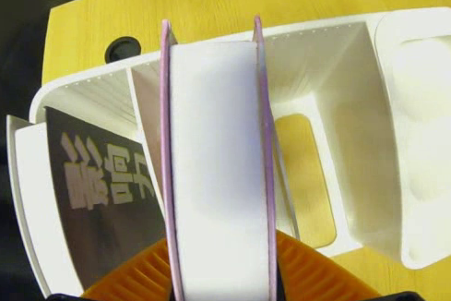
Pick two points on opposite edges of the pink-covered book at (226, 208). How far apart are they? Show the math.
Real size ≈ 3.8 cm
Edge pixels: (164, 212), (274, 206)
Size in the image = √((274 − 164)² + (212 − 206)²) = 110 px
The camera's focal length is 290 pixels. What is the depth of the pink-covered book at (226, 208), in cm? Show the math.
Distance = focal length × real size ÷ size in the image = 290 × 3.8 ÷ 110 = 10.0 cm
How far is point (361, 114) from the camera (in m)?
0.241
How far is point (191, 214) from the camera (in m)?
0.096
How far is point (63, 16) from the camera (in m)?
0.389
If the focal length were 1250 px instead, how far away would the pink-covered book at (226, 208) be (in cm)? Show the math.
Distance = focal length × real size ÷ size in the image = 1250 × 3.8 ÷ 110 = 43.2 cm
